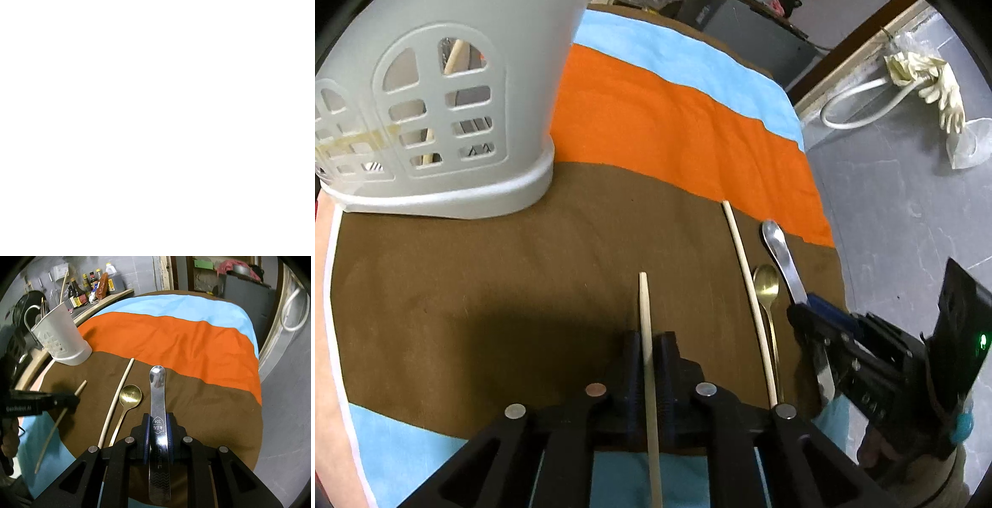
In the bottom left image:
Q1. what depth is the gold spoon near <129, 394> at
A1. Roughly 14 centimetres.

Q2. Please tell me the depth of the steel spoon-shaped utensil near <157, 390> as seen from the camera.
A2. Roughly 14 centimetres.

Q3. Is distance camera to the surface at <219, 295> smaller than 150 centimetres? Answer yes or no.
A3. Yes.

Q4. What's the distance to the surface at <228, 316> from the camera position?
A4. Roughly 22 centimetres.

